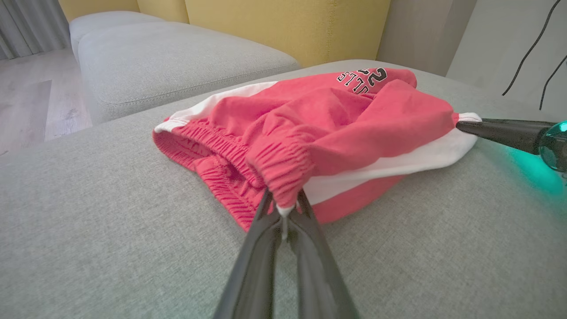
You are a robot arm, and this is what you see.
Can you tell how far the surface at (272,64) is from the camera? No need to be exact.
59 cm.
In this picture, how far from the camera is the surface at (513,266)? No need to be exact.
14 cm.
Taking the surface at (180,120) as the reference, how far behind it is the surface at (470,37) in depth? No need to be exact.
58 cm.
